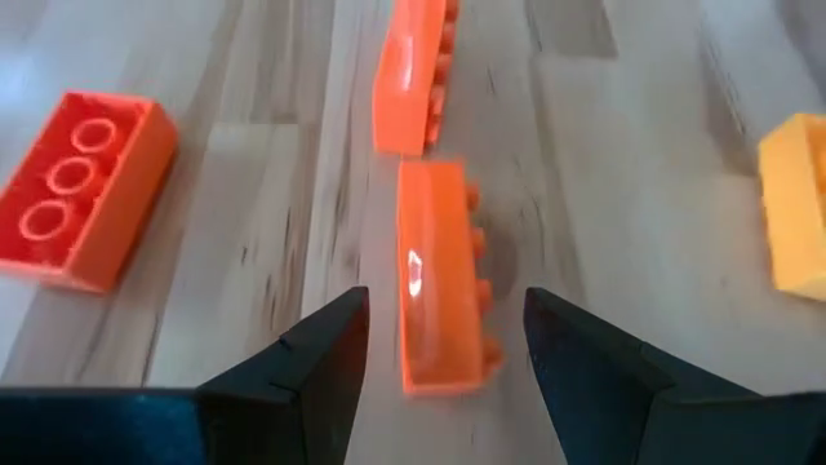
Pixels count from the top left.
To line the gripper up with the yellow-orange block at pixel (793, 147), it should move 12.7cm right and 3.4cm up.
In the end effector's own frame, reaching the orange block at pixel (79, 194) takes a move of 11.6cm left, 2.4cm up and 2.9cm forward.
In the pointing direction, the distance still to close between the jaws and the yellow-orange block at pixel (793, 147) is 5.6cm.
